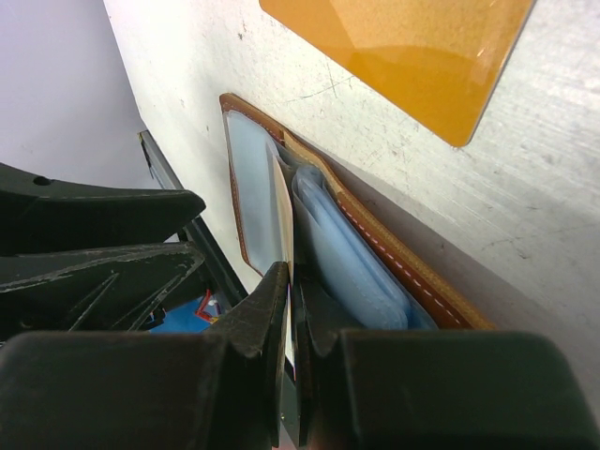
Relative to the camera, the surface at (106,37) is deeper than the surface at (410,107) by 16.8 in.
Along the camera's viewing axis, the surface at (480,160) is 2.7 in out.
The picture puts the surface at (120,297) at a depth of 6.6 in.
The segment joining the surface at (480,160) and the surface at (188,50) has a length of 7.3 in.
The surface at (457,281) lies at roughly 3.3 in from the camera.
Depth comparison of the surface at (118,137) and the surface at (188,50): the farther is the surface at (118,137).
